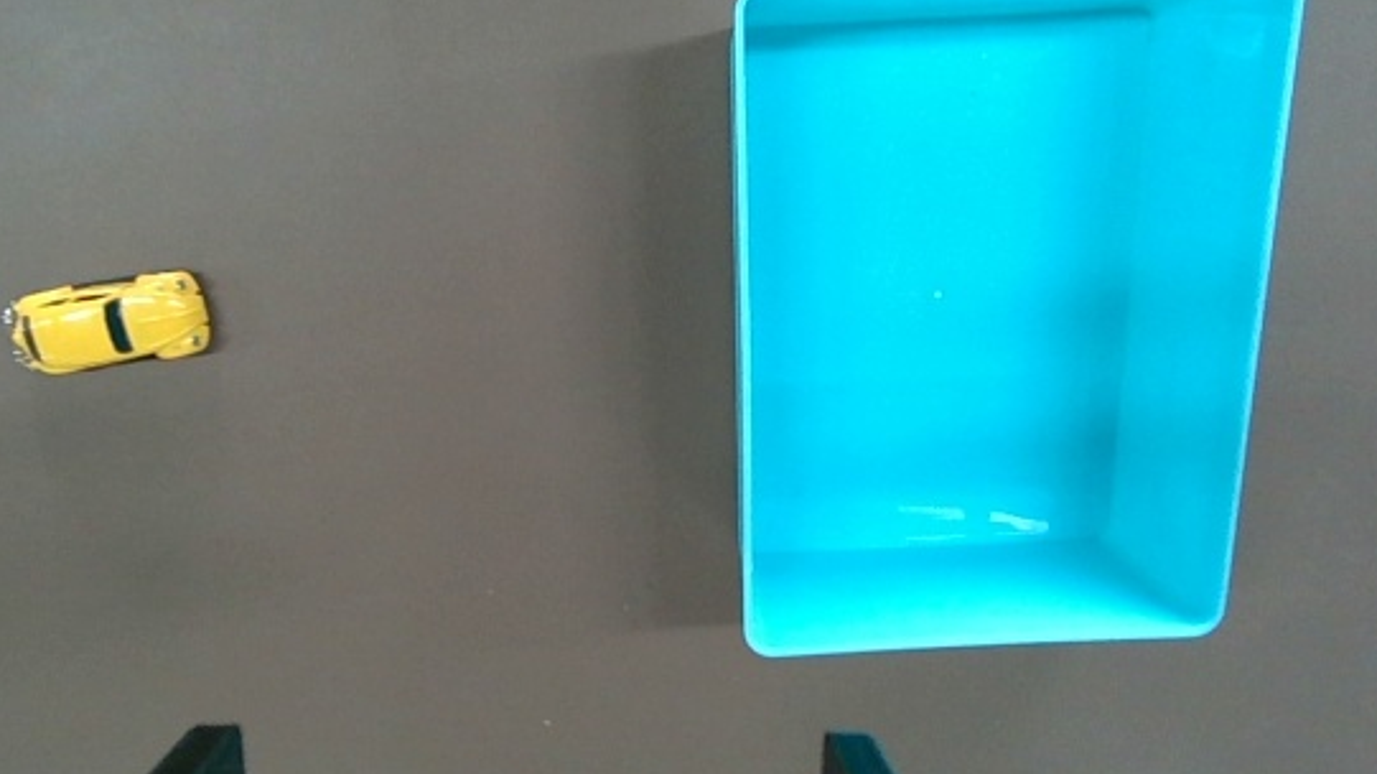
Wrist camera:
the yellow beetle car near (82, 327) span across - 46 mm.
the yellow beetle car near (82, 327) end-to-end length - 107 mm.
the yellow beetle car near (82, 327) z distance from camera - 528 mm.
